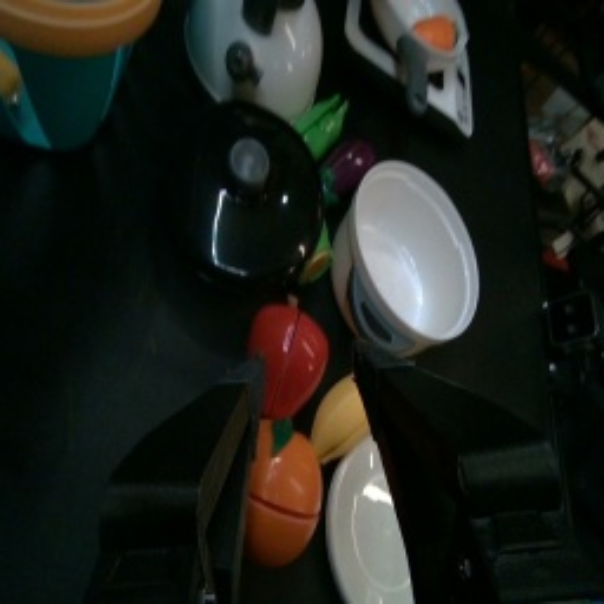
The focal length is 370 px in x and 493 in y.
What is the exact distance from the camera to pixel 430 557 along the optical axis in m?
0.099

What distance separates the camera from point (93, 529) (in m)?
0.210

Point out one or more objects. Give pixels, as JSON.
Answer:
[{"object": "white bowl", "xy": [406, 255]}, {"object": "red fruit", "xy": [289, 355]}, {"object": "dark shiny pot", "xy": [255, 201]}, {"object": "banana", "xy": [343, 416]}]

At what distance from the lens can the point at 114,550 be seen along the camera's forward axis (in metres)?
0.069

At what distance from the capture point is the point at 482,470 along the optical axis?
71 mm

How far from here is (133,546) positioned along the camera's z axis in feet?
0.226
